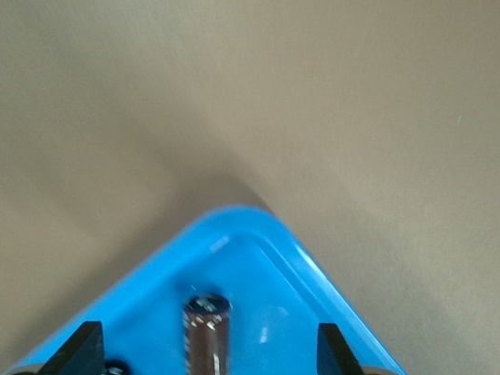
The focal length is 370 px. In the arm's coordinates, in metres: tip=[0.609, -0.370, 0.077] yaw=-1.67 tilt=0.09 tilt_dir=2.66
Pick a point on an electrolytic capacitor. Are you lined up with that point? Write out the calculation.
Electrolytic capacitor: at (207, 347)
Where the gripper would land: (221, 279)
Offset right in the picture ≈ -0.008 m
Offset up in the picture ≈ -0.032 m
Picture right, in the arm's axes = (cos(yaw), sin(yaw)) = (cos(-1.67), sin(-1.67)) = (-0.099, -0.995)
Picture up, in the arm's axes = (-sin(yaw), cos(yaw)) = (0.995, -0.099)
Move = offset right · picture right + offset up · picture up = -0.008 · (-0.099, -0.995) + (-0.032) · (0.995, -0.099) = (-0.031, 0.011) m
New position = tip + move = (0.609, -0.370) + (-0.031, 0.011) = (0.578, -0.359) m
Distance to move = √((-0.031)² + 0.011²) = 0.033 m
Lined up (within 0.02 m)? 0.033 ≥ 0.02, so no
